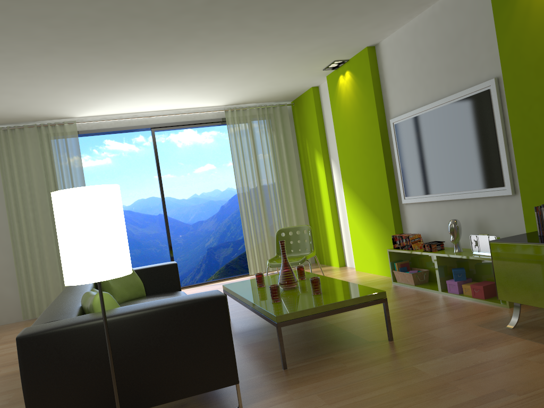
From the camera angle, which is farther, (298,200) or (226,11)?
(298,200)

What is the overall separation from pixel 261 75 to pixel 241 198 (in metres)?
2.09

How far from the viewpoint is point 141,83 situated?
5372 millimetres

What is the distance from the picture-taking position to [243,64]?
5235 millimetres

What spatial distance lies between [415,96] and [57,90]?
12.5ft

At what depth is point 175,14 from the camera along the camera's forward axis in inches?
145

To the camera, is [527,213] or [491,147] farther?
[491,147]

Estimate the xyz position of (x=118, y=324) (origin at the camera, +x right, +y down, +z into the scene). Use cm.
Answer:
(-75, 59, 231)

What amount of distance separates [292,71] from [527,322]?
3.89 m

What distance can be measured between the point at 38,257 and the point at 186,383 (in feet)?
15.6

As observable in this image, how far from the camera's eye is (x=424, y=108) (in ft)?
15.1

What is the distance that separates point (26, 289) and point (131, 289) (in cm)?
275

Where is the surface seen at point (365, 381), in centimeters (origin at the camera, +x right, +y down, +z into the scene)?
(52, 99, 263)

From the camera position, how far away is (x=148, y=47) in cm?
428

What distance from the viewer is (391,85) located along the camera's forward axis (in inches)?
201

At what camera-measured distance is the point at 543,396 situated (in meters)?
2.15

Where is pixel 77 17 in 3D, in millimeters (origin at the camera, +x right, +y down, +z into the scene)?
(-1442, -1379, 3490)

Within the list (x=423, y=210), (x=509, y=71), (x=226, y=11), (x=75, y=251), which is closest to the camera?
(x=75, y=251)

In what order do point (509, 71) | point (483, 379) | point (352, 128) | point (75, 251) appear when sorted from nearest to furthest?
point (75, 251)
point (483, 379)
point (509, 71)
point (352, 128)

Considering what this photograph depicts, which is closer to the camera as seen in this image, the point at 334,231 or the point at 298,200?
the point at 334,231

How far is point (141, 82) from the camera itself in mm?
5334

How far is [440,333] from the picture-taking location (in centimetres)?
325

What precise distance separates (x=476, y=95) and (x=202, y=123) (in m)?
4.31
